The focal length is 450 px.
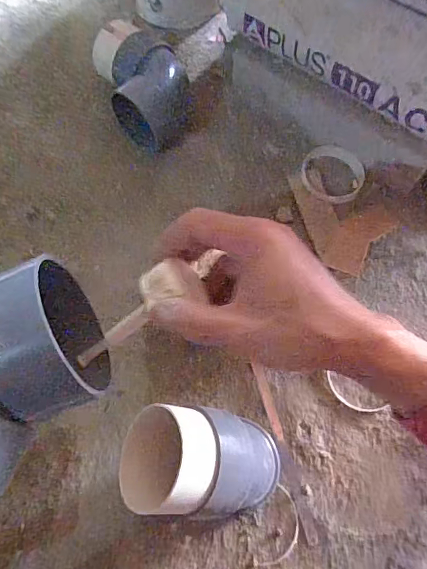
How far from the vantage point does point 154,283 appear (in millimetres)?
276

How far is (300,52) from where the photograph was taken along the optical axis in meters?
0.62

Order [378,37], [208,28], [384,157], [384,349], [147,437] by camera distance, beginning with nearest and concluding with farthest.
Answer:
[384,349]
[147,437]
[378,37]
[384,157]
[208,28]

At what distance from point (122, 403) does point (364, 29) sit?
0.55 metres

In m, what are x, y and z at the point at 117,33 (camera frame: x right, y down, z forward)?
(-0.145, -0.378, 0.674)

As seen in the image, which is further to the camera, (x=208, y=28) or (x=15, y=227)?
(x=208, y=28)

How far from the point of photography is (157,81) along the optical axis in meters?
0.66

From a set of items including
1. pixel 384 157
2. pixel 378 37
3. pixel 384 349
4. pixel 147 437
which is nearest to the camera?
pixel 384 349

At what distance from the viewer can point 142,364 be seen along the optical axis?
0.55 metres

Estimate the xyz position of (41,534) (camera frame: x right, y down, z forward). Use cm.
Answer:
(-18.7, 27.1, 48.6)

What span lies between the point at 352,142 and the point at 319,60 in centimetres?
12.0

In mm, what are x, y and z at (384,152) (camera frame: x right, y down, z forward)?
(240, -185, 628)

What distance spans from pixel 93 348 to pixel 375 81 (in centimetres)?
51.0

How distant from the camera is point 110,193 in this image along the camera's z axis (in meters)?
0.67

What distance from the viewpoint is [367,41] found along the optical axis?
22.30 inches

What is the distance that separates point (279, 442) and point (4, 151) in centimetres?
60.5

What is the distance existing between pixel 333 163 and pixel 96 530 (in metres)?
0.57

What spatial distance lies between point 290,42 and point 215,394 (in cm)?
48.8

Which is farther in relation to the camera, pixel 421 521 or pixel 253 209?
pixel 253 209

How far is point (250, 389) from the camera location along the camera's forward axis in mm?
538

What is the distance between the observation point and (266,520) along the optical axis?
48.4 centimetres

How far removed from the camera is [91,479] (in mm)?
503

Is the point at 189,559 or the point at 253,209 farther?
the point at 253,209
